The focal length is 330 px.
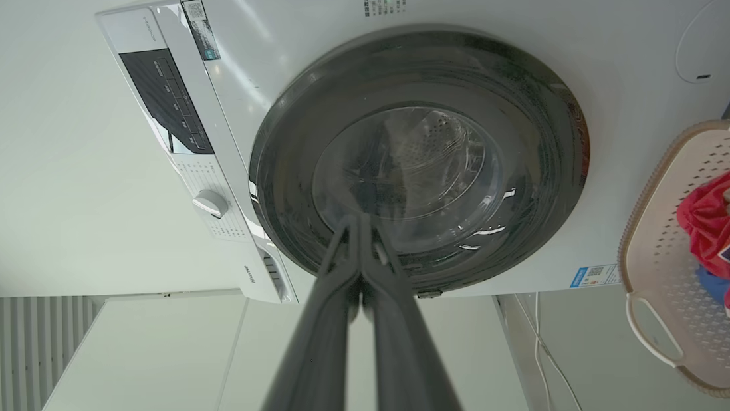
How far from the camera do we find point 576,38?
38.4 cm

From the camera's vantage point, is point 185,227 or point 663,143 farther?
point 185,227

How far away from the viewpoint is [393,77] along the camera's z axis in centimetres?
37.2

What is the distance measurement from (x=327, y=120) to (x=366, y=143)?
4.05 inches

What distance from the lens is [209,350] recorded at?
4.830 feet

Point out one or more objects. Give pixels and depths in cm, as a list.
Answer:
- knob [210,203]: 53.9 cm

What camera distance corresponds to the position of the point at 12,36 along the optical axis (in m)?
0.878

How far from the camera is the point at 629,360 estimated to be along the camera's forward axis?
29.31 inches

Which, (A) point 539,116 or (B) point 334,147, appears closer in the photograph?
(A) point 539,116

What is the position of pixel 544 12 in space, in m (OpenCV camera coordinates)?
(0.200, -0.216, 0.365)

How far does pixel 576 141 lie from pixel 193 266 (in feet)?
5.438

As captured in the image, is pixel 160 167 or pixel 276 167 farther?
pixel 160 167

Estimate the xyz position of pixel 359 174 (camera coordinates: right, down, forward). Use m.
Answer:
(-0.010, -0.052, 0.541)

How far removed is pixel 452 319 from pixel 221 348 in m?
1.052

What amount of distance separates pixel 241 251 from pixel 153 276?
1.349m

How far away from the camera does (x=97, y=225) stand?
1397 millimetres

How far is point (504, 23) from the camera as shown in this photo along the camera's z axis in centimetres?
37.2

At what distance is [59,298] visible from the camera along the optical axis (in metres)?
1.832
